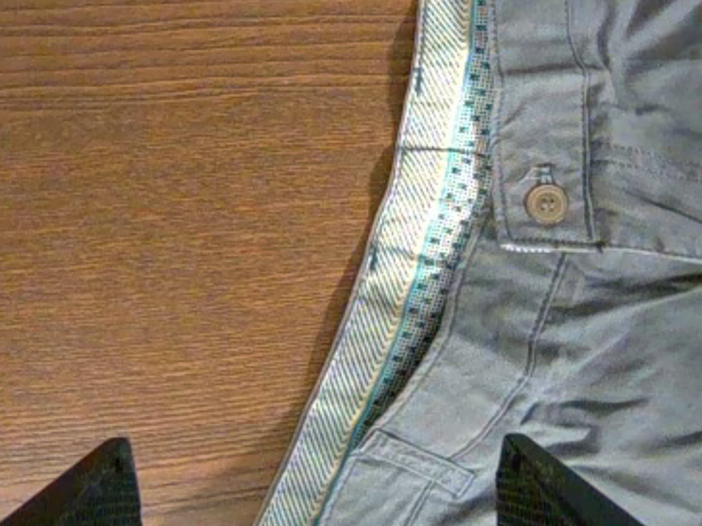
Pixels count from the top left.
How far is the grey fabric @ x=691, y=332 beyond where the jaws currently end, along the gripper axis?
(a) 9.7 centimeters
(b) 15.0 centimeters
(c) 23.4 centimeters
(b)
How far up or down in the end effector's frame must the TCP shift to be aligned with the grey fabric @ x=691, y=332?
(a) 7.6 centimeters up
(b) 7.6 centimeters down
(b)
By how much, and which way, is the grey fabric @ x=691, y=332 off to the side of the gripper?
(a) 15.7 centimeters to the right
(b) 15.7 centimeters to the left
(a)
